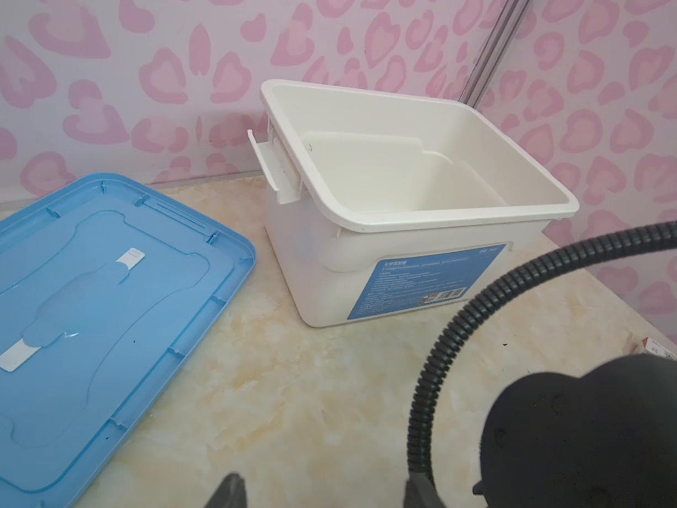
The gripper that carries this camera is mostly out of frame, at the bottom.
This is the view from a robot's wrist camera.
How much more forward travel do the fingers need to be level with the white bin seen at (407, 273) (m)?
0.291m.

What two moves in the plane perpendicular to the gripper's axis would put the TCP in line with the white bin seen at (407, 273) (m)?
Right by 0.096m, then down by 0.079m.

